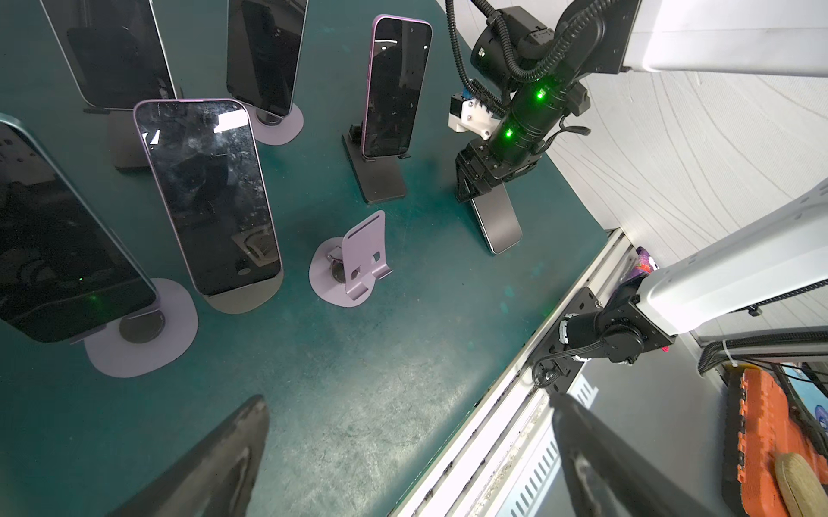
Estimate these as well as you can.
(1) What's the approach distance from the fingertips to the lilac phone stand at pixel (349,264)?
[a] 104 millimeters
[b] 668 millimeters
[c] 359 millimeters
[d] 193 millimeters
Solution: d
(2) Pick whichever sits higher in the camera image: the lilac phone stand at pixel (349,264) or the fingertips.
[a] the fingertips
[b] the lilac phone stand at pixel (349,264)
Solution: b
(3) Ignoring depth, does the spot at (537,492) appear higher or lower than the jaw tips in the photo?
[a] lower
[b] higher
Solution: a
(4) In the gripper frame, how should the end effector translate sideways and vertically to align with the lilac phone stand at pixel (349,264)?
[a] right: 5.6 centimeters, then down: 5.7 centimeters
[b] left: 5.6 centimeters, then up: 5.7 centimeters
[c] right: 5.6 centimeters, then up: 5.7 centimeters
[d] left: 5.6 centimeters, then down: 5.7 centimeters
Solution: d
